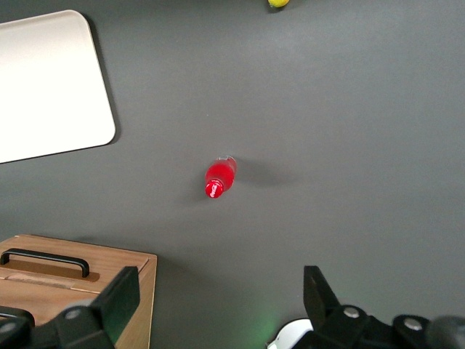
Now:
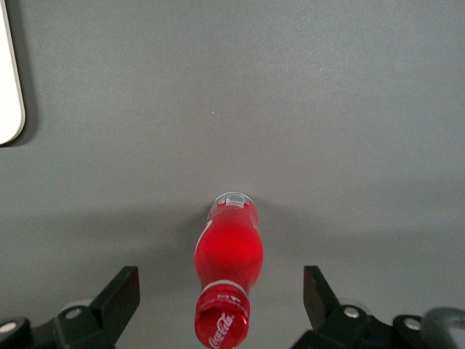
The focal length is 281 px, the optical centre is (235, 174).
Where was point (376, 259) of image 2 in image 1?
[302, 186]
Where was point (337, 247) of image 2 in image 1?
[280, 181]
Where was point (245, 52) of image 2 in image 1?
[218, 85]
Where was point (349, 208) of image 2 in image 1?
[283, 160]
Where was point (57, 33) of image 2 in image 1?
[124, 88]
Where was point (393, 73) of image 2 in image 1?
[296, 86]
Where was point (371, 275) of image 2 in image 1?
[301, 195]
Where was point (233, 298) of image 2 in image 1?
[212, 184]
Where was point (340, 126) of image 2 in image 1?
[272, 117]
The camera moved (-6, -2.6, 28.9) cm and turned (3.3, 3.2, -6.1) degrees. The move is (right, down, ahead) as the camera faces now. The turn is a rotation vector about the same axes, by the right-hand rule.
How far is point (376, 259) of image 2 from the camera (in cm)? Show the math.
In image 1: (302, 186)
Lens distortion: small
Corrected for the turn = (302, 186) rotated by (-3.3, -3.2, 6.1) degrees = (283, 208)
Parallax in x = 283 - 376 = -93 px
Pixels from centre = 283 - 235 = 48 px
Depth = (focal length × move right - pixels from centre × move ahead) / parallax = (281 × (-6) - 48 × 28.9) / (-93) = (-1686 - 1387.2) / (-93) = -3073.2 / (-93) = 33.0 cm
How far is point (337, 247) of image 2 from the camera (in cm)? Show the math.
In image 1: (280, 181)
Lens distortion: small
Corrected for the turn = (280, 181) rotated by (-3.3, -3.2, 6.1) degrees = (262, 201)
Parallax in x = 262 - 337 = -75 px
Pixels from centre = 262 - 235 = 27 px
Depth = (focal length × move right - pixels from centre × move ahead) / parallax = (281 × (-6) - 27 × 28.9) / (-75) = (-1686 - 780.3) / (-75) = -2466.3 / (-75) = 32.9 cm
